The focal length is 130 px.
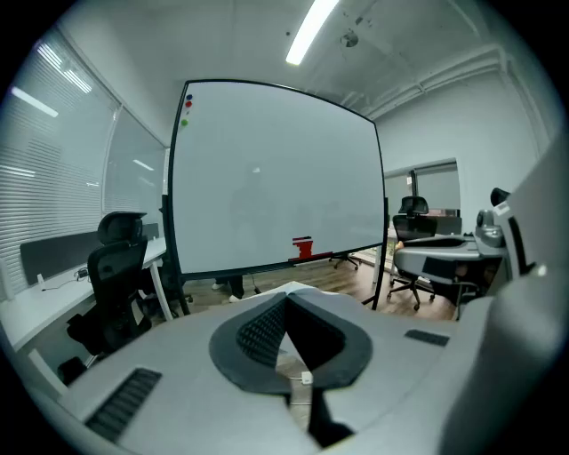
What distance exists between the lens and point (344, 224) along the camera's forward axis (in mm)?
683

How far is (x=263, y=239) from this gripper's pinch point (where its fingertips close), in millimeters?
448

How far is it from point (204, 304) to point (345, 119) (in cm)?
228.3

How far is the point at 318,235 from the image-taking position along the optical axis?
2.079ft

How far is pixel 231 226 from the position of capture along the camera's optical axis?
1.640 feet

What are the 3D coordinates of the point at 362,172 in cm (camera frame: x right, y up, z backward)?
(46.0, 32.8, -70.3)

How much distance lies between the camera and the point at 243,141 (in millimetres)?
482

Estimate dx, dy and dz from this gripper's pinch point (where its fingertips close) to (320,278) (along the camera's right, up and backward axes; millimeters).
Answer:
(583, -795, -2006)

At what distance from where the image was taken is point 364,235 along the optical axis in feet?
2.442

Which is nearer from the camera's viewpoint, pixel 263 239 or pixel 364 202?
pixel 263 239

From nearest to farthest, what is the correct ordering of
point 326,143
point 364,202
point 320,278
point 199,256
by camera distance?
point 199,256 → point 326,143 → point 364,202 → point 320,278

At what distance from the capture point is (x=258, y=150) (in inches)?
19.91

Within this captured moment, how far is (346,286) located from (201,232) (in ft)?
6.619

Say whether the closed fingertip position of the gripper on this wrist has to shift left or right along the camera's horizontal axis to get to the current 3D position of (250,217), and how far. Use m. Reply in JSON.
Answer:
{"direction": "left", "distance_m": 0.146}

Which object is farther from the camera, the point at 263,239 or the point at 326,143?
the point at 326,143

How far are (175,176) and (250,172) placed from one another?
29.6 centimetres

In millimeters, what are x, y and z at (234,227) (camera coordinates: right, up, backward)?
(-197, -1, -504)

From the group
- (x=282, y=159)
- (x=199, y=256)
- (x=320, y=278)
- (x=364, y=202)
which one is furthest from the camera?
(x=320, y=278)

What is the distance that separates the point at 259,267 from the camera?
0.550 m

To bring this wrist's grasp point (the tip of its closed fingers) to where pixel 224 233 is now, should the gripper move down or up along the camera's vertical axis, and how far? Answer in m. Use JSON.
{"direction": "up", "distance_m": 0.032}

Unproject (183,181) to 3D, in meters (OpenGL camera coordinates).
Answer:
(-0.386, 0.176, -0.425)

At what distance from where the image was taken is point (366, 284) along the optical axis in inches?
70.02

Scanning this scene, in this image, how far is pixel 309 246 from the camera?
2.044 ft

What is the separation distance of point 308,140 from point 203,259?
2.310 feet

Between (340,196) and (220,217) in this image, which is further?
(340,196)

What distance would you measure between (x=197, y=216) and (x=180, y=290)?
0.324 meters

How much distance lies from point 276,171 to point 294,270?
7.233 ft
